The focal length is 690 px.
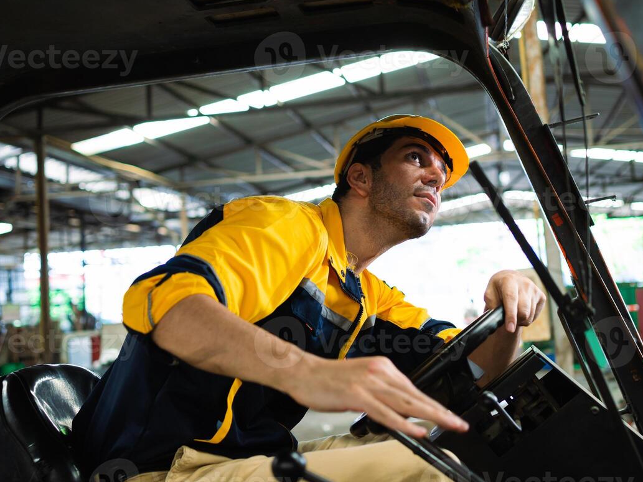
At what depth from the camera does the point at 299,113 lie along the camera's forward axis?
14.1 meters

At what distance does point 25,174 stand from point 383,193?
51.6ft

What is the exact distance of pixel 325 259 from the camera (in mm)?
2075

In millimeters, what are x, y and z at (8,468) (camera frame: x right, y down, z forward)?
(-796, 577, 1786)

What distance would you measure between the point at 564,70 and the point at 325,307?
12.3m

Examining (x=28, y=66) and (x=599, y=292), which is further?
(x=28, y=66)

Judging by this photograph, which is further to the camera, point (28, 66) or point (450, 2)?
point (28, 66)

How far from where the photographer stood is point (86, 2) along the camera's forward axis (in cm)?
189

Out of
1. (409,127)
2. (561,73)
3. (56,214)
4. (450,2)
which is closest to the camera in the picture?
(561,73)

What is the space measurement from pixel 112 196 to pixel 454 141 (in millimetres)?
16268

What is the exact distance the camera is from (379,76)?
42.3ft

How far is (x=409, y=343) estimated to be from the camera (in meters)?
2.53

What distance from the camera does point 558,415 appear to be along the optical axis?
1683 millimetres

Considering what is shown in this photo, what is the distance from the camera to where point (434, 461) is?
1306 mm

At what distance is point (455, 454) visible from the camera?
1.76m

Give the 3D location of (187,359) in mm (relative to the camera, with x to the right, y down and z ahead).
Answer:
(-266, 235, 1387)

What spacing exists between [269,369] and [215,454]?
634 millimetres

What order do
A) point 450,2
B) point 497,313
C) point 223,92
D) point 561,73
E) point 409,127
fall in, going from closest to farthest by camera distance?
point 561,73 → point 450,2 → point 497,313 → point 409,127 → point 223,92

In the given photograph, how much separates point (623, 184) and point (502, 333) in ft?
77.9

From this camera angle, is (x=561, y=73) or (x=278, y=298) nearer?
(x=561, y=73)

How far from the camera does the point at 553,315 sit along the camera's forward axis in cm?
794

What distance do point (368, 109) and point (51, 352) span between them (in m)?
8.10

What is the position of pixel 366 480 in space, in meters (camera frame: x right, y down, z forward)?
(0.10, 0.55, 1.62)
